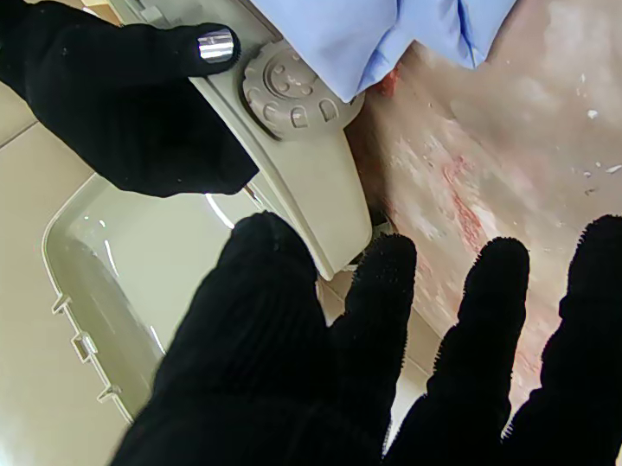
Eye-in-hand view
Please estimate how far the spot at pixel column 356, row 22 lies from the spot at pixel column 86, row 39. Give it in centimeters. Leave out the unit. 12.5
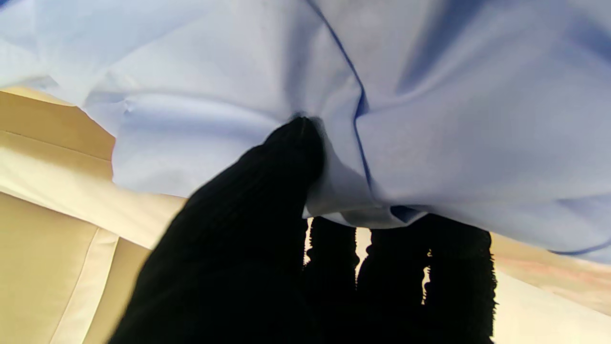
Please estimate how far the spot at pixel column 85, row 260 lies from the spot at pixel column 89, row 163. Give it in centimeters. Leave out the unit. 12.0
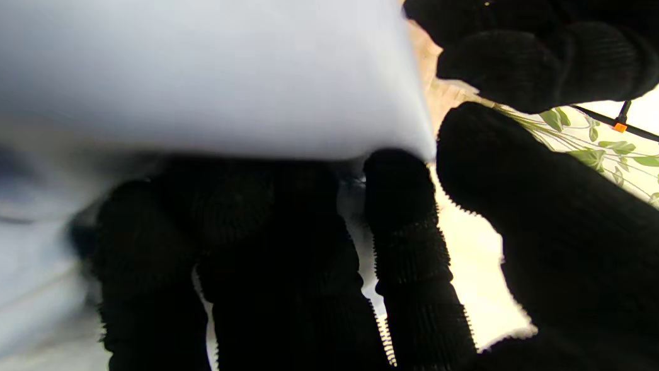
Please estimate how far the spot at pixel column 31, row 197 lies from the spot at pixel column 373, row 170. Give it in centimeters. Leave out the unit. 9.4
